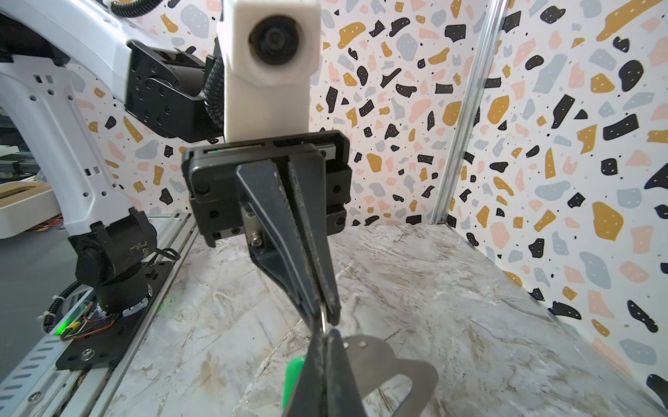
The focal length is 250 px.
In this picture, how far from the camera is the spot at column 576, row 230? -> 480 mm or so.
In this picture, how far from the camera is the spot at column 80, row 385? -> 297 mm or so.
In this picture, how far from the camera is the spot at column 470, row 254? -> 646 mm or so.
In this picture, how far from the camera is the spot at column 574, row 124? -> 480 mm or so.
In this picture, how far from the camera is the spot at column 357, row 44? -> 605 mm or so.
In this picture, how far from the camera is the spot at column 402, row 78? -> 653 mm or so.
